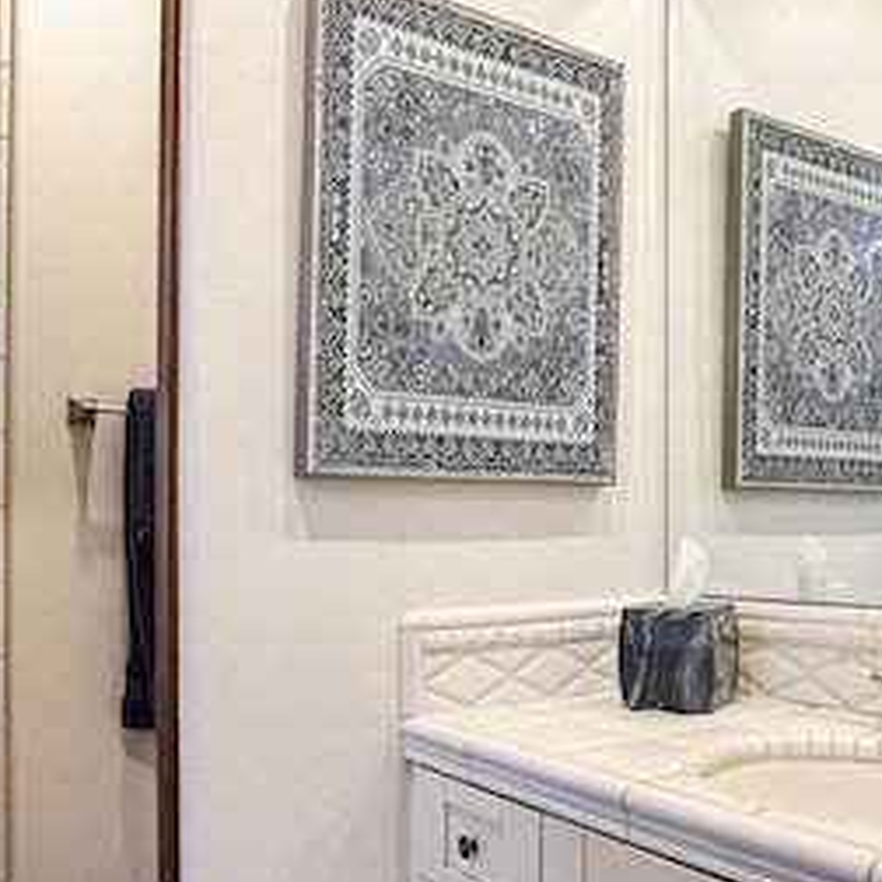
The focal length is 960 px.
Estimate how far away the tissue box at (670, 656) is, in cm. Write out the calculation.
Edges: (617, 656), (739, 656)
Actual size ≈ 17.3 cm
Apparent size = 739 − 617 = 122 px
Depth = focal length × actual size / apparent size = 960 × 17.3 / 122 = 136.1 cm
